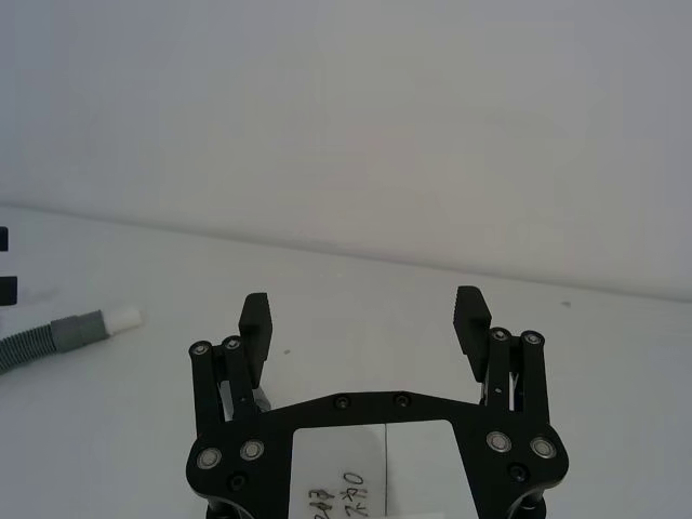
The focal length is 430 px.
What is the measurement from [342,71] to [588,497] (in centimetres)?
38.5

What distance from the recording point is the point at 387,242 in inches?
18.65

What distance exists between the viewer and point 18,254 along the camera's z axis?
45.9 cm

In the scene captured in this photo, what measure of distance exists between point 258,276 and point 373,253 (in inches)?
5.11

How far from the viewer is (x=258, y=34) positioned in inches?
15.60

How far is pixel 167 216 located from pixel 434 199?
324 mm

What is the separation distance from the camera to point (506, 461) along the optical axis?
0.10 m

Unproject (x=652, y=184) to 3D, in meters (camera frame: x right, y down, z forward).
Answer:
(0.279, -0.069, 0.386)

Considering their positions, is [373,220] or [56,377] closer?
[56,377]

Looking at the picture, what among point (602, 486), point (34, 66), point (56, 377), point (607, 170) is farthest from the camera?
point (34, 66)

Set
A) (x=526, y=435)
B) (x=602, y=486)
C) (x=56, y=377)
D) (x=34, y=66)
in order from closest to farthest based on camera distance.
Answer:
(x=526, y=435) < (x=602, y=486) < (x=56, y=377) < (x=34, y=66)

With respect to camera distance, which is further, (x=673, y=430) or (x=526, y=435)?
(x=673, y=430)

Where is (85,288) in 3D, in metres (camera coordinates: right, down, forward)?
(-0.260, 0.029, 0.418)

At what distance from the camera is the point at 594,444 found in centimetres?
29.8

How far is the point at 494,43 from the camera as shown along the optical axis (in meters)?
0.36

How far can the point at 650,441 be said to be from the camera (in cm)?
30.2

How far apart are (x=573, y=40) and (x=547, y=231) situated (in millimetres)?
174

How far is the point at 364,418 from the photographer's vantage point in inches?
4.50

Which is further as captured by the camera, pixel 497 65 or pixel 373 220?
pixel 373 220

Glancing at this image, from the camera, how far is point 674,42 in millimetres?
338

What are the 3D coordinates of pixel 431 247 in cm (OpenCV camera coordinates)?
(9.1, -1.3, 46.4)

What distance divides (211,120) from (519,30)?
0.31 metres

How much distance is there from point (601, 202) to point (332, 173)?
0.869ft
